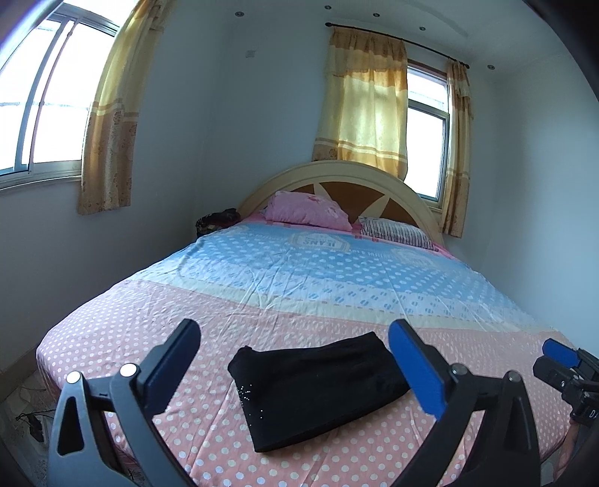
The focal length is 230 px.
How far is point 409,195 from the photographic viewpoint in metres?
1.757

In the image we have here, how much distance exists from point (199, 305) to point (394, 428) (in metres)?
0.466

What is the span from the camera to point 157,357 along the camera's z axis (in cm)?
7.2

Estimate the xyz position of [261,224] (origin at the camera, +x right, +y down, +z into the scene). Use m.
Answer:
(-0.195, -0.199, 1.432)

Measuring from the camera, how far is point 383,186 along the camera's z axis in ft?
5.821

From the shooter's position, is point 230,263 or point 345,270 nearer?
point 230,263

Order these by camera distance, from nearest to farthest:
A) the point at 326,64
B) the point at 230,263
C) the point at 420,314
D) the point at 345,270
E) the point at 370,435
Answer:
the point at 370,435
the point at 420,314
the point at 230,263
the point at 345,270
the point at 326,64

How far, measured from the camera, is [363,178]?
5.843ft

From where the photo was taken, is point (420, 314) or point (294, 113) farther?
point (294, 113)

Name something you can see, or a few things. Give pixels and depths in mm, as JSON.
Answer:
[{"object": "black pants", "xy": [318, 386], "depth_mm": 300}, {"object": "bed", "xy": [157, 322], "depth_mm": 402}]

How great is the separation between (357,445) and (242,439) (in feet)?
0.489

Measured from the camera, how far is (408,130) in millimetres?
1703

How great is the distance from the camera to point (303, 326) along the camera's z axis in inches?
19.15

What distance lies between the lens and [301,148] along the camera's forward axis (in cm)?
183.9

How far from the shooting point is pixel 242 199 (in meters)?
2.018

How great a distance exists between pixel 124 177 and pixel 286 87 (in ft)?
5.128

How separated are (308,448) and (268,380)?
0.115 metres

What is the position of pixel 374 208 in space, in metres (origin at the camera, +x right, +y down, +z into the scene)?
(0.695, -0.409, 1.838)
